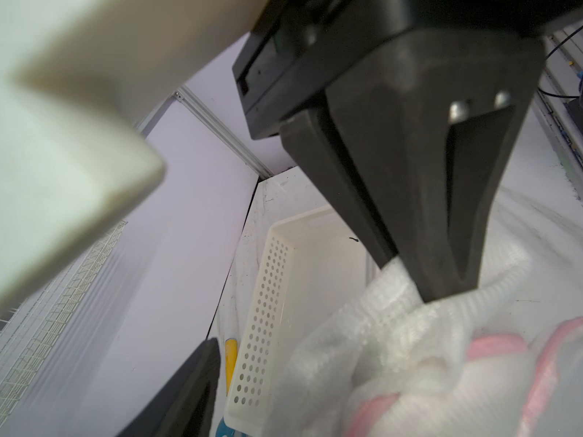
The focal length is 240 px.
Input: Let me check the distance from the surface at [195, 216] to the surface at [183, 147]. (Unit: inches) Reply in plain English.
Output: The segment joining the surface at [195, 216] and the surface at [183, 147] has a length of 7.4 inches.
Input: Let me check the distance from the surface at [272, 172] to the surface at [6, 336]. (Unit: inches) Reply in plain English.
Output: The segment joining the surface at [272, 172] and the surface at [6, 336] has a length of 28.8 inches.
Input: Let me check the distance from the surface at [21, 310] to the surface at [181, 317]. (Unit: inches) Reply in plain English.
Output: The segment joining the surface at [21, 310] and the surface at [181, 317] has a length of 10.6 inches.
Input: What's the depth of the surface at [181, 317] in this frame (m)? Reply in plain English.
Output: Looking through the camera, the surface at [181, 317] is about 0.592 meters away.
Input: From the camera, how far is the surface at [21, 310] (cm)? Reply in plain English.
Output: The camera is separated from the surface at [21, 310] by 40.0 centimeters.
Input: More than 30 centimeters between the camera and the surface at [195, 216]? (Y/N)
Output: Y.
